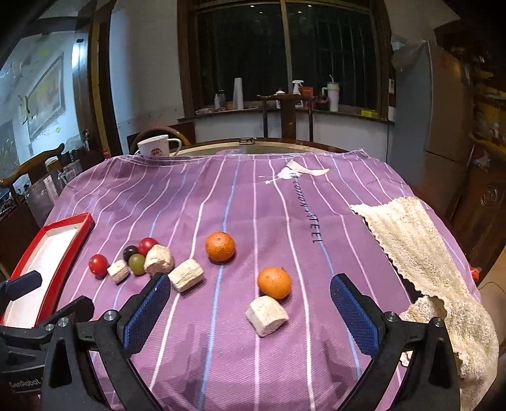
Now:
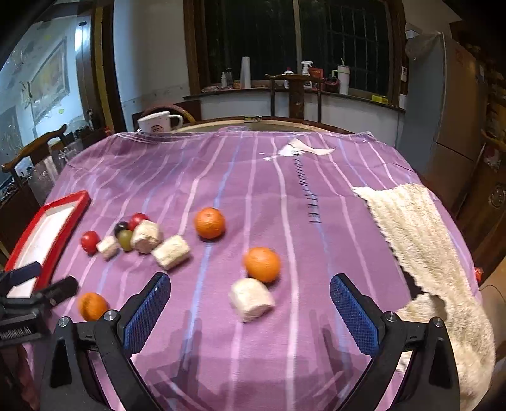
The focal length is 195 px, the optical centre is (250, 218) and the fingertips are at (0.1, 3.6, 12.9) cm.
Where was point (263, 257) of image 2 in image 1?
[275, 275]
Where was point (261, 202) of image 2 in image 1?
[266, 225]
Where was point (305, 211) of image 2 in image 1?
[308, 231]
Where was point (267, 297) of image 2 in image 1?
[281, 312]
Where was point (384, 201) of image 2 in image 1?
[380, 216]
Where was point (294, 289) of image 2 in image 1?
[304, 304]
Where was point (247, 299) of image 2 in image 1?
[264, 315]
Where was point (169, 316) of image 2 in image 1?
[189, 336]
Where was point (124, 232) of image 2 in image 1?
[135, 256]
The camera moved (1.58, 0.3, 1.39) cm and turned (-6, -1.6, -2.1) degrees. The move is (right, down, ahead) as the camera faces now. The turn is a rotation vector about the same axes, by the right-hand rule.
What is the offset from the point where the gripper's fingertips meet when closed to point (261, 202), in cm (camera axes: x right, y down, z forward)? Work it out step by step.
In image 1: (266, 225)
Lens distortion: small
Without the rotation = (266, 225) rotated by (6, 1.6, 2.1) degrees = (272, 205)
Parallax in x = 272 - 261 = 11 px
Pixels from centre = 272 - 250 = 22 px
Depth = (focal length * move right - pixels from centre * move ahead) / parallax = (195 * 1.58 - 22 * 1.39) / 11 = (308.1 - 30.58) / 11 = 277.52 / 11 = 25.2 cm
Right of the camera = (x - centre x) * depth / focal length = (261 - 250) * 25.2 / 195 = 1.4 cm
Down from the camera = (y - centre y) * depth / focal length = (202 - 218) * 25.2 / 195 = -2.1 cm
From the fingertips = (right, down, depth) - fingertips = (1.4, -2.1, 25.2) - (0.1, 3.6, 12.9) = (1.3, -5.7, 12.3) cm
Between the fingers? no
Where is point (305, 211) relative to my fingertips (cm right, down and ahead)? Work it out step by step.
In image 1: (308, 231)
Lens distortion: small
Without the rotation = (308, 231) rotated by (6, 1.6, 2.1) degrees = (314, 213)
Parallax in x = 314 - 305 = 9 px, too small to triangulate
Depth ≈ 24.6 cm
Right of the camera ≈ 7.2 cm
Down from the camera ≈ -0.9 cm
From the fingertips = (right, down, depth) - fingertips = (7.2, -0.9, 24.6) - (0.1, 3.6, 12.9) = (7.1, -4.5, 11.7) cm
Between the fingers? no
